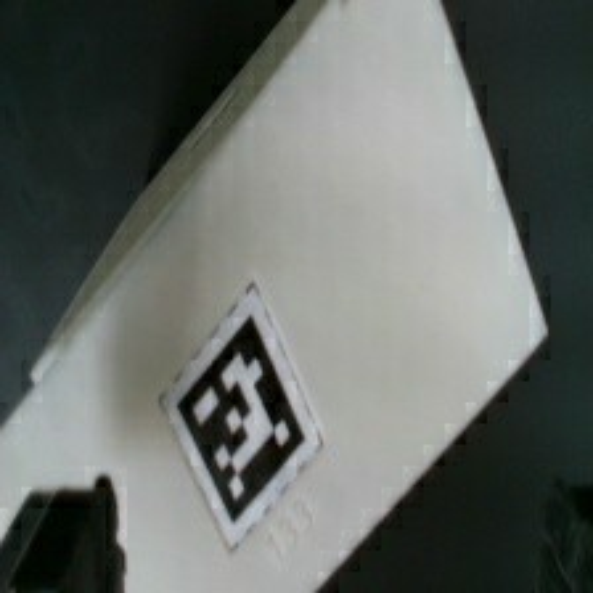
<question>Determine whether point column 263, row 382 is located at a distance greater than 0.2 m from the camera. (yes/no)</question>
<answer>No</answer>
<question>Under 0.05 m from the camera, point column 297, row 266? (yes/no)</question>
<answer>No</answer>
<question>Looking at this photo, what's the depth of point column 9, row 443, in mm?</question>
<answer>87 mm</answer>
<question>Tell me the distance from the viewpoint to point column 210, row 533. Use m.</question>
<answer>0.092 m</answer>
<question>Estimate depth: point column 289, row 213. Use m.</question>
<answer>0.083 m</answer>
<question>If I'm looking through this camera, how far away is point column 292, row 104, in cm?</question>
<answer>7.9 cm</answer>
